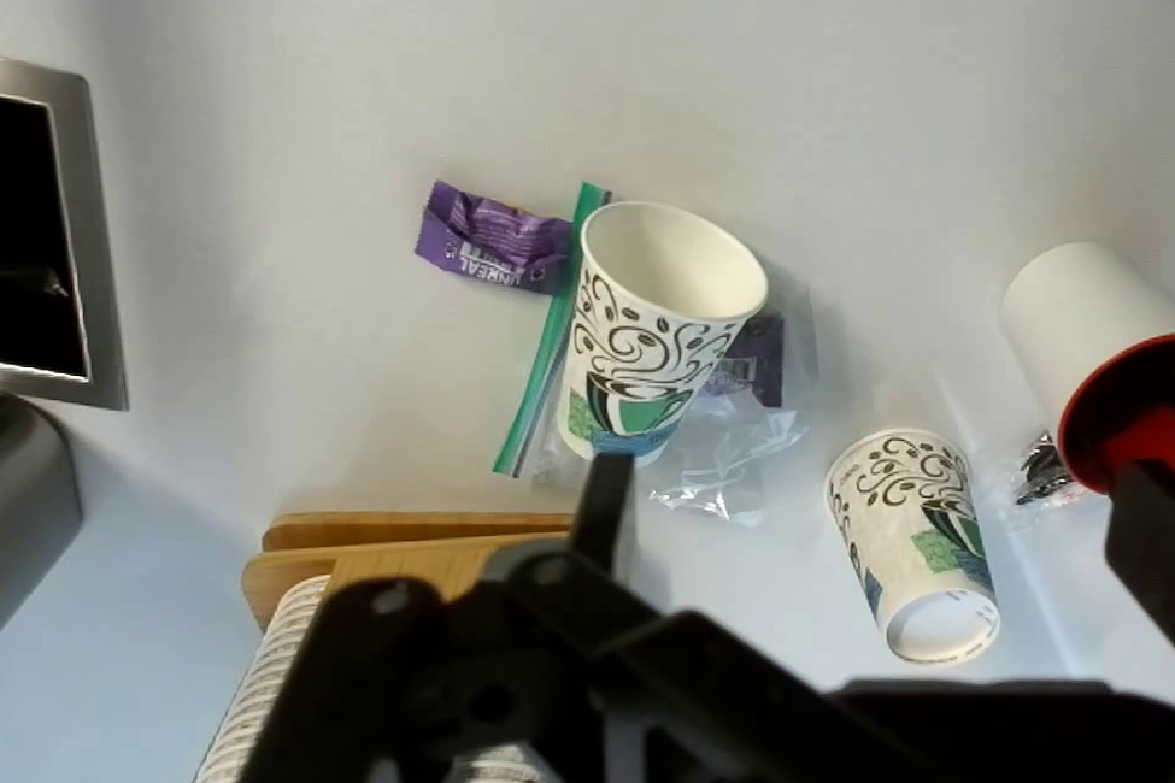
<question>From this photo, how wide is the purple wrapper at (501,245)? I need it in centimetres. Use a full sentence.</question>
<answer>The breadth of the purple wrapper at (501,245) is about 4 centimetres.</answer>
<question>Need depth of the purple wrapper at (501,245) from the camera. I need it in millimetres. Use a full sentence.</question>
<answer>Seen from the camera, the purple wrapper at (501,245) lies at a depth of 432 millimetres.</answer>
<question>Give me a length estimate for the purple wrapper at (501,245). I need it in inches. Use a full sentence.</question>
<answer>Measured along its longest side, the purple wrapper at (501,245) is about 3 inches.</answer>
